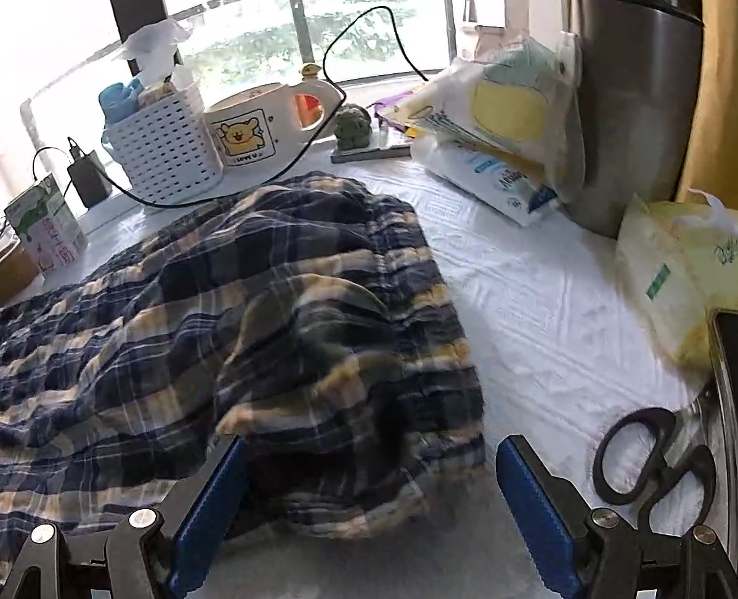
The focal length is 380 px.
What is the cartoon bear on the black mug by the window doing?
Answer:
The mug is white, not black.
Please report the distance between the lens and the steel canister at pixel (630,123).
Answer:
14.9 centimeters.
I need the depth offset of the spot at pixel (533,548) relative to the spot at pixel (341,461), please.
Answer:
-3.5 centimeters.
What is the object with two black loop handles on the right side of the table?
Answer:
It is a pair of scissors.
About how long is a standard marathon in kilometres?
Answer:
About 42.2 kilometres
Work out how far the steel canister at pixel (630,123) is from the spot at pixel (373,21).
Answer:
192.3 centimeters.
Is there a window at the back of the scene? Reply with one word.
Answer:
Yes
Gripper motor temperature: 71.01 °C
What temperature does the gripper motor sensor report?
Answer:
71.01 °C
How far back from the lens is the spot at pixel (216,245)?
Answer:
16.2 centimeters.
